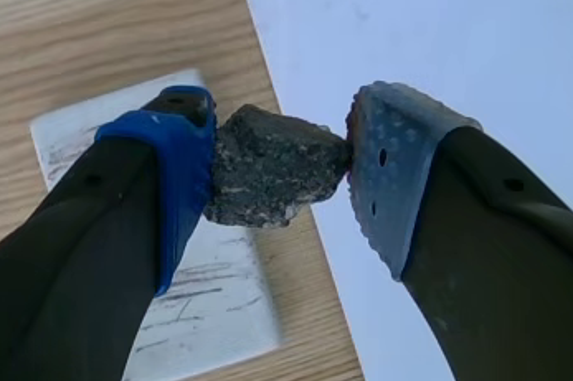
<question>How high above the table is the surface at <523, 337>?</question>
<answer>0.141 meters</answer>
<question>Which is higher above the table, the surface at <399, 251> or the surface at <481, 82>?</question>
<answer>the surface at <399, 251></answer>
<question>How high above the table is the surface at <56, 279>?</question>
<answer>0.154 meters</answer>
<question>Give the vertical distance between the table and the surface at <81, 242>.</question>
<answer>0.147 meters</answer>
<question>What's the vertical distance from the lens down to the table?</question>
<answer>0.234 meters</answer>
